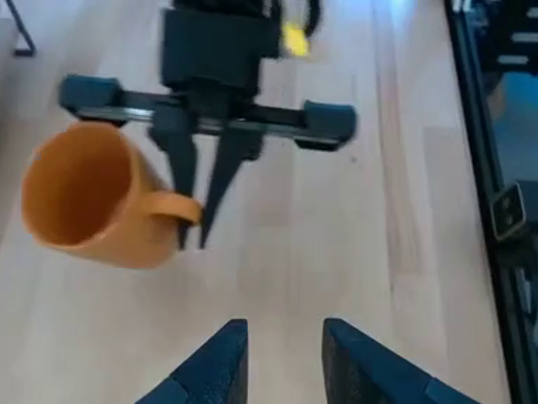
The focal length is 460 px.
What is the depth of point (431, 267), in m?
0.438
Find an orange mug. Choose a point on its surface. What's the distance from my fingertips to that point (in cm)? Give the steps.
Where the fingertips would meet: at (283, 336), depth ≈ 11.0 cm
Orange mug: at (85, 194), depth ≈ 33.2 cm
Forward = object depth − fingertip depth = 33.2 − 11.0 = 22.2 cm
Right of the fingertips ≈ -12.2 cm
Down from the fingertips ≈ -6.3 cm
Total distance = √(forward² + right² + down²) = √(22.2² + (-12.2)² + (-6.3)²) = 26.1 cm
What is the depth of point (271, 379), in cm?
39.3
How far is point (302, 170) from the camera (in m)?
0.486
